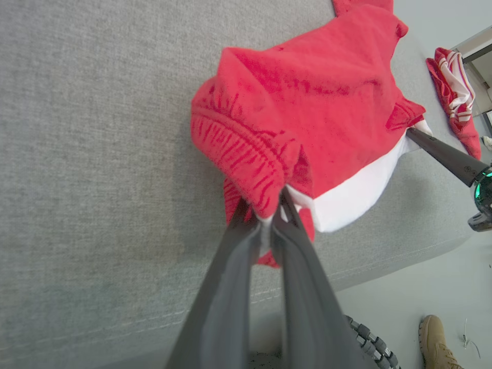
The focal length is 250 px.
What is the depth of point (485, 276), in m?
1.44
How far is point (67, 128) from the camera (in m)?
0.11
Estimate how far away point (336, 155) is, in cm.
16.7
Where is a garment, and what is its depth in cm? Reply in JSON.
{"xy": [305, 114], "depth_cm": 15.6}
